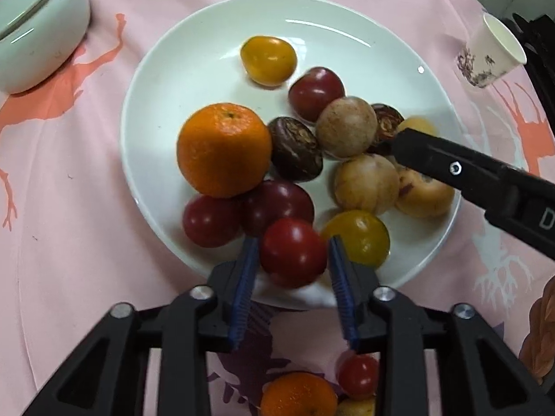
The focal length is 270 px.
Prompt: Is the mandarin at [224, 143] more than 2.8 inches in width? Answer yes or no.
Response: No.

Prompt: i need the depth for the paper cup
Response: About 8.2 inches.

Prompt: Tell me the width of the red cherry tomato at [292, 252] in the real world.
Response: About 1.1 inches.

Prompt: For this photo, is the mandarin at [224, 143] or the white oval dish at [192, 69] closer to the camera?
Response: The mandarin.

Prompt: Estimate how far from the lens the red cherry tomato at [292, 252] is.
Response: About 4.3 inches.

